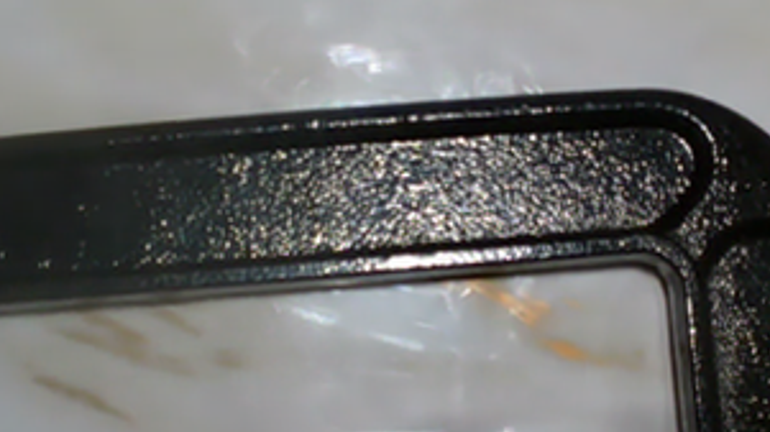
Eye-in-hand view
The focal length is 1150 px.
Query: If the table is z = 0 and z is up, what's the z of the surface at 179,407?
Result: 0 mm
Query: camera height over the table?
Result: 316 mm
